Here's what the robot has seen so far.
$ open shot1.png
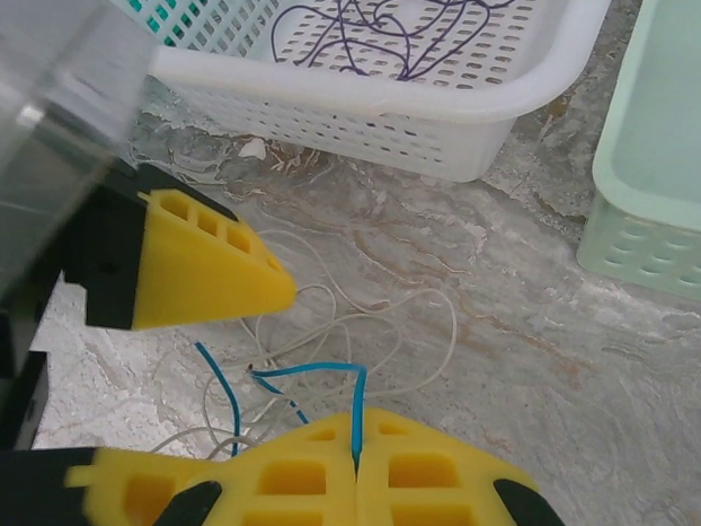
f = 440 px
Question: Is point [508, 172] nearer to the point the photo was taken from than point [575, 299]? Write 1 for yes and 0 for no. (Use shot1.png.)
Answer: 0

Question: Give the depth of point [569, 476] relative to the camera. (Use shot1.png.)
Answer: The distance between the lens and point [569, 476] is 0.186 metres.

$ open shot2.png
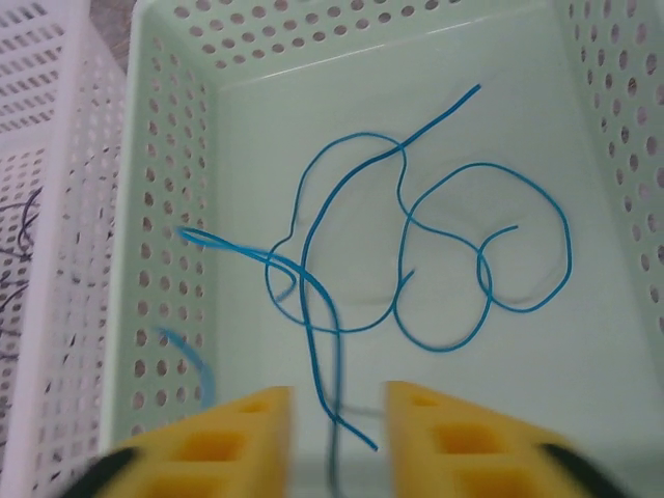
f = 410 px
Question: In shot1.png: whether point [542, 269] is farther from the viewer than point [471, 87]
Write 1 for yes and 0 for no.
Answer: 0

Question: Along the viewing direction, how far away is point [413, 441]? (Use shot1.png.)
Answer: The camera depth at point [413, 441] is 0.075 metres.

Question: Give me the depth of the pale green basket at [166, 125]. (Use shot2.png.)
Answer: The distance between the camera and the pale green basket at [166, 125] comes out to 0.242 metres.

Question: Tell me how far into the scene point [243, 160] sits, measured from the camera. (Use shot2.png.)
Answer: Seen from the camera, point [243, 160] lies at a depth of 0.285 metres.

